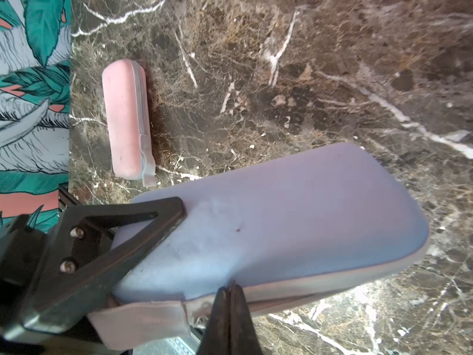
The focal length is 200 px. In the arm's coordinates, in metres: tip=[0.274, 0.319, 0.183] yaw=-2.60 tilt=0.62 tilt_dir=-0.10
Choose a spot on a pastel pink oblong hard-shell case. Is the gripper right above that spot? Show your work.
Pastel pink oblong hard-shell case: pixel (124, 79)
Going straight down, the gripper lands at: (297, 214)
Gap right in the picture ≈ -0.252 m
Gap up in the picture ≈ 0.174 m
Picture right, in the arm's axes = (cos(yaw), sin(yaw)) = (cos(-2.60), sin(-2.60)) = (-0.857, -0.516)
Picture up, in the arm's axes = (-sin(yaw), cos(yaw)) = (0.516, -0.857)
Move = gap right * picture right + gap up * picture up = -0.252 * (-0.857, -0.516) + 0.174 * (0.516, -0.857) = (0.306, -0.019) m
Target = tip + move = (0.274, 0.319) + (0.306, -0.019) = (0.580, 0.300) m
Distance to move = sqrt(0.306^2 + (-0.019)^2) = 0.307 m
Lined up (within 0.02 m)? 0.307 >= 0.02, so no
